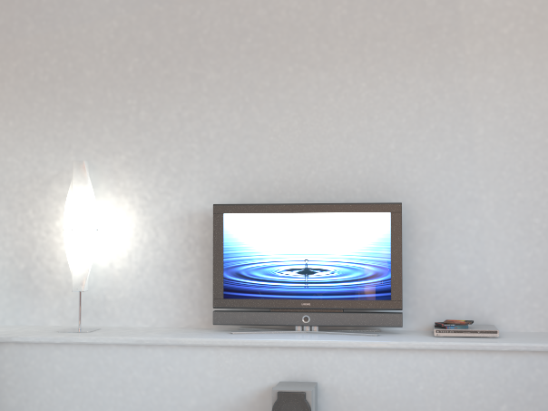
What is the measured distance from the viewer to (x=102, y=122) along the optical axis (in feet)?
20.6

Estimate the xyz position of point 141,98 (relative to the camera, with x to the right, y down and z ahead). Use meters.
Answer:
(-1.01, -0.82, 6.22)

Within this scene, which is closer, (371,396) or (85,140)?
(371,396)

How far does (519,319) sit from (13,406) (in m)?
3.61

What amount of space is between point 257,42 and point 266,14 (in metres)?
0.22

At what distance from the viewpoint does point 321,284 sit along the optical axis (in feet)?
18.6

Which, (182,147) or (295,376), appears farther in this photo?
(182,147)

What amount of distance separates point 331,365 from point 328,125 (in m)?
1.78

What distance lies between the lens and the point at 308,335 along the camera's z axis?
5552 millimetres

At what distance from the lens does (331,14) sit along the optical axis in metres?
5.99

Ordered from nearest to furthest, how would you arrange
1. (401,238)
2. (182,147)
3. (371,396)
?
(371,396)
(401,238)
(182,147)

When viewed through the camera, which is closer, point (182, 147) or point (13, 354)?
point (13, 354)

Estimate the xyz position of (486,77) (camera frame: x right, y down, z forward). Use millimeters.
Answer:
(1541, -926, 5774)

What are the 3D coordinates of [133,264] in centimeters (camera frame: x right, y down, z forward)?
(-107, 45, 619)

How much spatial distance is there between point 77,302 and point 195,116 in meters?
1.69

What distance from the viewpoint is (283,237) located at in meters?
5.75

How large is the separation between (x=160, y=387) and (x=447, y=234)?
7.52 feet

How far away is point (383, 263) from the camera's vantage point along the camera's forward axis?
5613 millimetres

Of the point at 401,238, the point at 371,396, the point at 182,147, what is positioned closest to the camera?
the point at 371,396

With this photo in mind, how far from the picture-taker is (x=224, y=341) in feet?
17.6

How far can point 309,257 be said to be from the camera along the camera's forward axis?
5.71 meters

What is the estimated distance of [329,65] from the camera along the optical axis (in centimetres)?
598

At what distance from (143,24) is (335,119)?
1663mm
